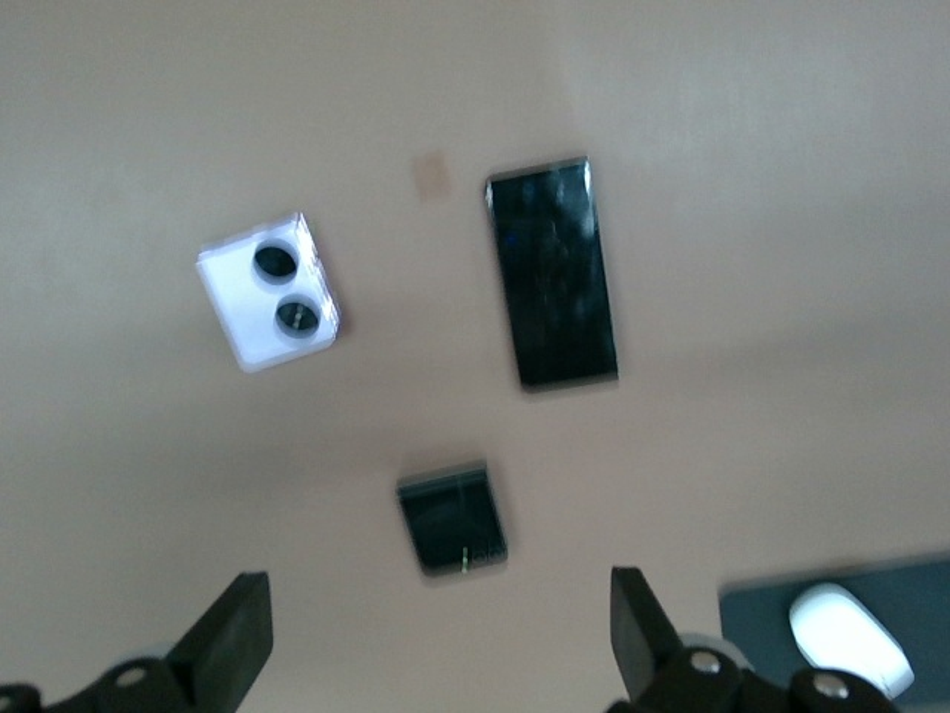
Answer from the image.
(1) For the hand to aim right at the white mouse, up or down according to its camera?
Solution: down
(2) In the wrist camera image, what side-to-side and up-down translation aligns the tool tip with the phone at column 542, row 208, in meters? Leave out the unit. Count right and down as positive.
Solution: [0.053, -0.147]
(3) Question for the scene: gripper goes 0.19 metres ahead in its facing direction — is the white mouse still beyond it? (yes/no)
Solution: yes
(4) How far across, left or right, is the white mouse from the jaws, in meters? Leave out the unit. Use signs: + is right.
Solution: 0.299
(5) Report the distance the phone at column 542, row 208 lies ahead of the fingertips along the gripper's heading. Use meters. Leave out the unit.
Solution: 0.244
